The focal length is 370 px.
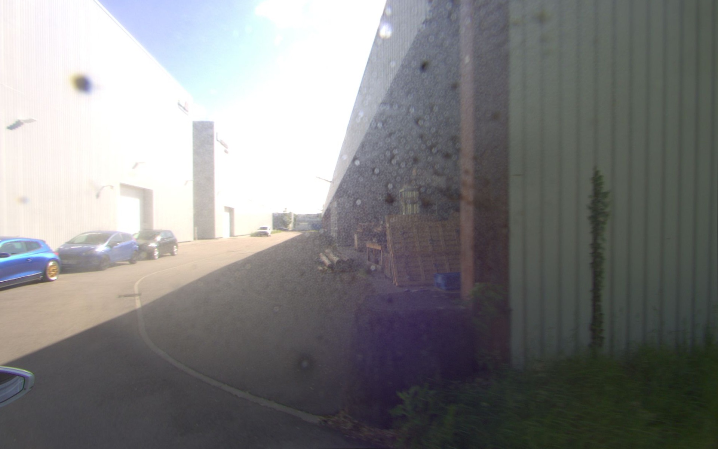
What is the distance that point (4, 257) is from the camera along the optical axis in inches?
377

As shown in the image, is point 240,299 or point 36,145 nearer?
point 240,299

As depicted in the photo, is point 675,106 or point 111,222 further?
point 111,222

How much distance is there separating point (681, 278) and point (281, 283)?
8.24m

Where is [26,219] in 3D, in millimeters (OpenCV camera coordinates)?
(-14847, -493, 16363)

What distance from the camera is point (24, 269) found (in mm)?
10387

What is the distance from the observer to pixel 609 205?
3.49m

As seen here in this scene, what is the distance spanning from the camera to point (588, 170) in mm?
3461

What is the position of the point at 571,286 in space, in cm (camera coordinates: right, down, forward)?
(201, 50, 346)

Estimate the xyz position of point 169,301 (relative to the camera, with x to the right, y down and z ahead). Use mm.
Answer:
(-4252, 1506, 8243)

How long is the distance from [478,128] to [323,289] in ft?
20.2

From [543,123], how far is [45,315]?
28.8 feet

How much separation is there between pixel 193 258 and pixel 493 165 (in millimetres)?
19286

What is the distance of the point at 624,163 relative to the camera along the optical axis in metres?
3.51

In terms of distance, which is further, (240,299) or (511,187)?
(240,299)

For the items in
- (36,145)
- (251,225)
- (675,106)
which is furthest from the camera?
(251,225)

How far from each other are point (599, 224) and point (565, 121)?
0.99 metres

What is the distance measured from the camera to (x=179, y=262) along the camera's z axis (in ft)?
57.9

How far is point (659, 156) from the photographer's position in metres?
3.54

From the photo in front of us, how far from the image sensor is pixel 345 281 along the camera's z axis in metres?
9.71

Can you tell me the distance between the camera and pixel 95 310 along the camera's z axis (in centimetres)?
747

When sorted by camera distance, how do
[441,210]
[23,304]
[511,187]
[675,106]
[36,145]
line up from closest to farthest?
[511,187], [675,106], [23,304], [441,210], [36,145]

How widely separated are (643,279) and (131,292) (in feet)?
35.9
